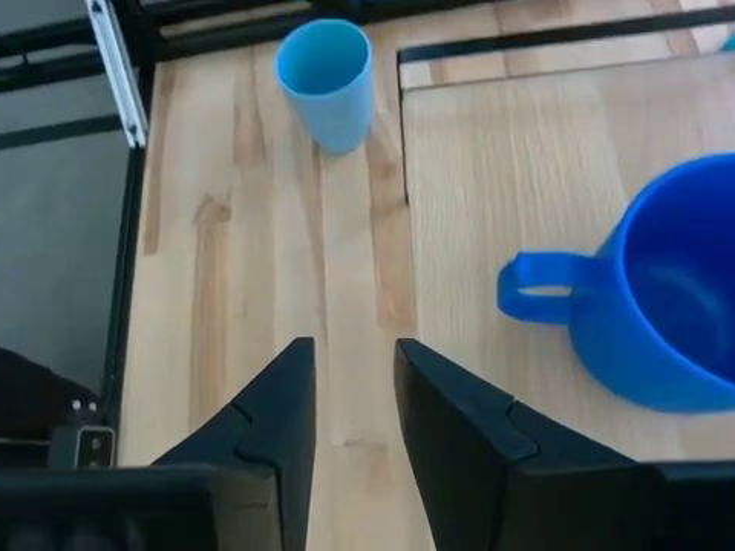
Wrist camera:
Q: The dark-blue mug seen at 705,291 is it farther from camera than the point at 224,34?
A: No.
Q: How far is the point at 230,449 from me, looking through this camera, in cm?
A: The camera is 5.9 centimetres from the point at 230,449.
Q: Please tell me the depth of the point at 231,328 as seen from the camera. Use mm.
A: 436 millimetres.
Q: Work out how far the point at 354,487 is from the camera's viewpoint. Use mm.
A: It's roughly 384 millimetres from the lens.
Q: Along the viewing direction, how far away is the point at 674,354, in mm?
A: I'd estimate 169 millimetres.
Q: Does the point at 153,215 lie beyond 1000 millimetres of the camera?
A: No.
